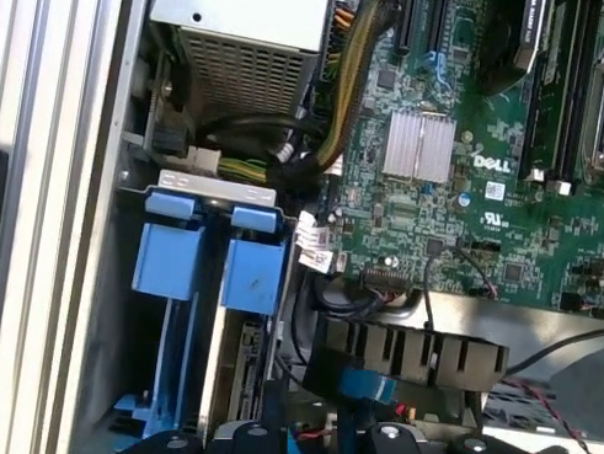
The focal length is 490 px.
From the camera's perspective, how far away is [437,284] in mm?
336

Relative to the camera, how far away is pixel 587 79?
0.34 metres

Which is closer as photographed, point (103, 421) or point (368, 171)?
point (103, 421)

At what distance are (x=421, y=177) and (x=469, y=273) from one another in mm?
75

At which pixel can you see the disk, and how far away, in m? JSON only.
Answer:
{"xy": [244, 368], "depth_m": 0.188}

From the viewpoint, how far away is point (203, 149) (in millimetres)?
238

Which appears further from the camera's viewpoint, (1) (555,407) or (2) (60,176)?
(2) (60,176)

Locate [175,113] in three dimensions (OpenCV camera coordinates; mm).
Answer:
(-56, -50, 214)

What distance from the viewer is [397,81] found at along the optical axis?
33.7cm

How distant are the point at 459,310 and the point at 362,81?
0.602ft

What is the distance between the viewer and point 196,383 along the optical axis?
0.22 m

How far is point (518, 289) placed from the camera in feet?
1.12

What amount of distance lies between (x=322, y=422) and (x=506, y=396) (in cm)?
13.9

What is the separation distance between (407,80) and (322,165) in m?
0.12

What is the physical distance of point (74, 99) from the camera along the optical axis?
1.098ft

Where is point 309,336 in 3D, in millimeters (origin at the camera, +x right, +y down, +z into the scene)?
(5, 74, 325)

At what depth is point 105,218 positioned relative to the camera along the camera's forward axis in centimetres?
16.6

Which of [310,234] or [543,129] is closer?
[310,234]
